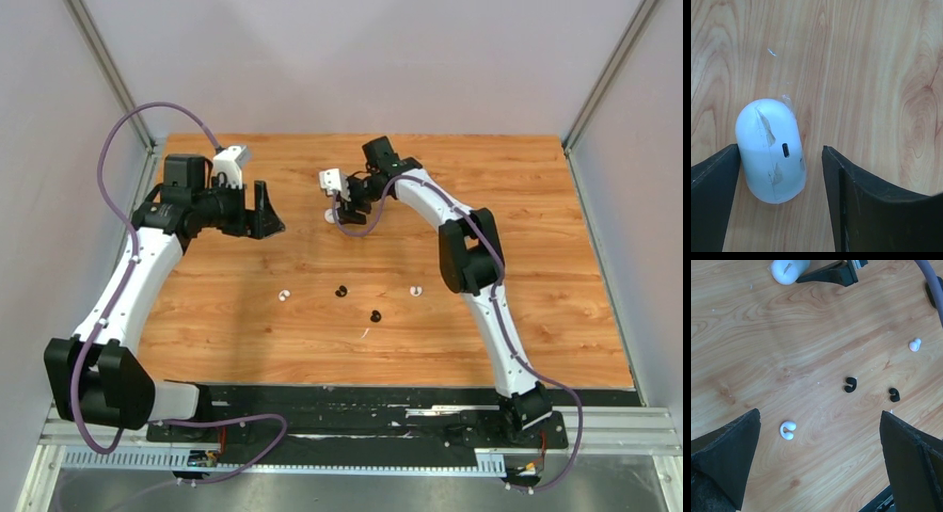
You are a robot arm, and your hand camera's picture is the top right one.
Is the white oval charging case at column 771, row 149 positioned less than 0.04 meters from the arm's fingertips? Yes
